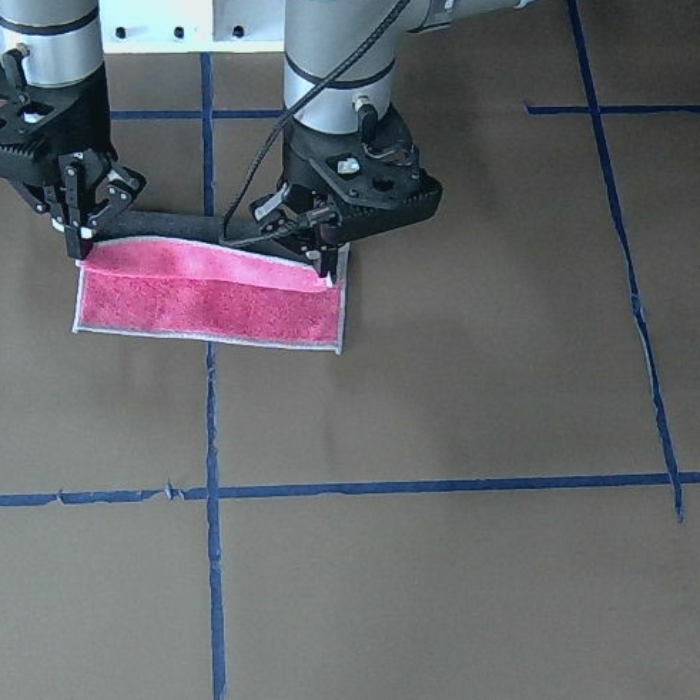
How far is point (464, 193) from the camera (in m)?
0.973
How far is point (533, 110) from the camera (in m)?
1.016
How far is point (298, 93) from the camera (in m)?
0.663
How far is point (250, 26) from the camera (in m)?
1.021
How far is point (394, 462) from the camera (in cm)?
85.2
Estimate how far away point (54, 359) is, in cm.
87.9
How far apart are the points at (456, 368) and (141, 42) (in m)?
0.469
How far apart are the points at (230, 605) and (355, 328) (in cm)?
27.4
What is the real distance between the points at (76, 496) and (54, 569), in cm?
6.2
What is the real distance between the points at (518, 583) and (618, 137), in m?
0.484
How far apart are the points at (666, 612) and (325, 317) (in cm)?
38.3
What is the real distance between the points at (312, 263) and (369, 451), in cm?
17.1
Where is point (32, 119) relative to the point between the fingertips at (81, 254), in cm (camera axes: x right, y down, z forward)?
-0.1, -7.5, -16.9
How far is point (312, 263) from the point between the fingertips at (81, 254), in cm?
20.3
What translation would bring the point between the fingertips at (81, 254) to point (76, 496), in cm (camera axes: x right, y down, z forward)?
0.3, 20.8, -3.7
